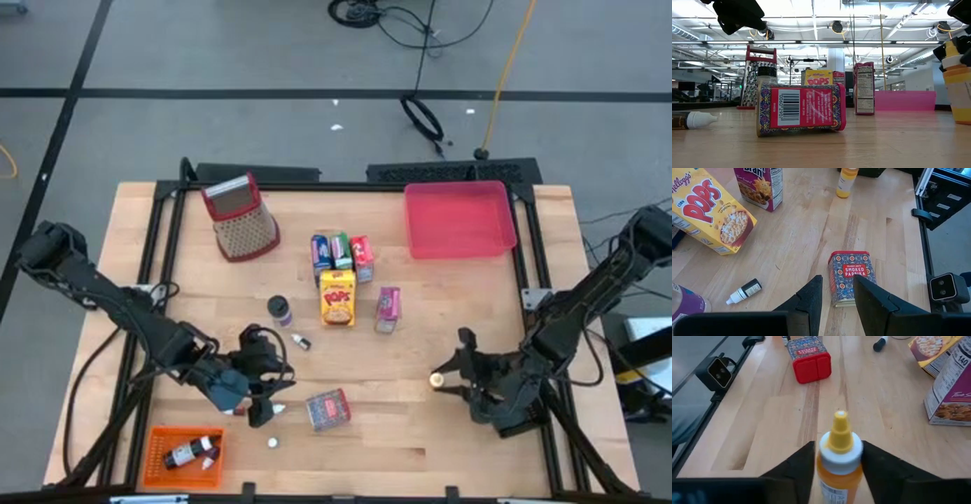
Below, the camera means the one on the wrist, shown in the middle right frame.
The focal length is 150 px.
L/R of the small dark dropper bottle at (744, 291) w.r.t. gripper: Left
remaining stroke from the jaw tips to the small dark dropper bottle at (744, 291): 9 centimetres
